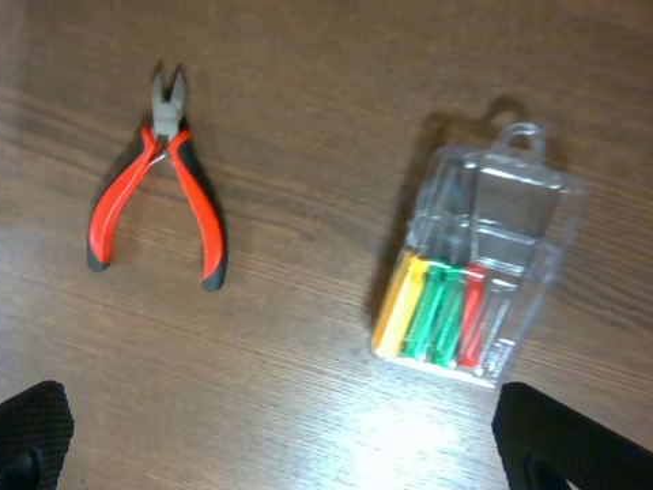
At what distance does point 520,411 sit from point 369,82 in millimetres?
168

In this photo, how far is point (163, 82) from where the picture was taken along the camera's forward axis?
213 mm

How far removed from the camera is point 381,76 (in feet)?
0.704

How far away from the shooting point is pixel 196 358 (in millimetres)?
252

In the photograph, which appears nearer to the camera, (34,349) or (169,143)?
(169,143)

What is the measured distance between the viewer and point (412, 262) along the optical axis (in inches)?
8.66

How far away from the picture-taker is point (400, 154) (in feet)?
0.734

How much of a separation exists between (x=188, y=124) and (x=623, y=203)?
0.721 feet

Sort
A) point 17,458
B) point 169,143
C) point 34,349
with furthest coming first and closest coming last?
point 34,349 → point 169,143 → point 17,458

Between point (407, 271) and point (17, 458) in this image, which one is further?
point (407, 271)

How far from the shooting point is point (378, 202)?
9.04 inches

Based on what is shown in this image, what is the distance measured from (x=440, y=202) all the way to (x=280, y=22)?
11.5 centimetres

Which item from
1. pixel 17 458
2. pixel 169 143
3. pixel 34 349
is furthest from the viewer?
pixel 34 349

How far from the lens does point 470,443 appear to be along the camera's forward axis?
26.6 centimetres

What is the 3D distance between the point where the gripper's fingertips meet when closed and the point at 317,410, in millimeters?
177

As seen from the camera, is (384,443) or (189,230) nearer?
(189,230)

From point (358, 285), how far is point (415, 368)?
59 millimetres

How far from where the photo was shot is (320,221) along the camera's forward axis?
232 millimetres

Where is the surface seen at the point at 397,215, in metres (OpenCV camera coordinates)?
(0.036, -0.015, 0.232)

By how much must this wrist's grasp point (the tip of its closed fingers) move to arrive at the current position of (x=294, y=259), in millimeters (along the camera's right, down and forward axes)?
(-7, -27, 143)

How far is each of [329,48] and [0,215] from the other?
201 millimetres

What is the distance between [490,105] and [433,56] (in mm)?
36

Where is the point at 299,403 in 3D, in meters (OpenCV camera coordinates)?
(-0.016, 0.093, 0.259)

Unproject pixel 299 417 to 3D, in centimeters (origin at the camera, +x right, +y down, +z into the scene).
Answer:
(-1.6, 10.2, 26.2)

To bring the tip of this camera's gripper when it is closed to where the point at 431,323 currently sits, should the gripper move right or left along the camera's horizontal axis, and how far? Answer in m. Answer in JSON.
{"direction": "right", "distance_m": 0.062}

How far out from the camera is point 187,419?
0.262 meters

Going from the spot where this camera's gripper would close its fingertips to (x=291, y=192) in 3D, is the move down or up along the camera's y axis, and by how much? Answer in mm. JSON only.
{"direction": "up", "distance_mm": 62}
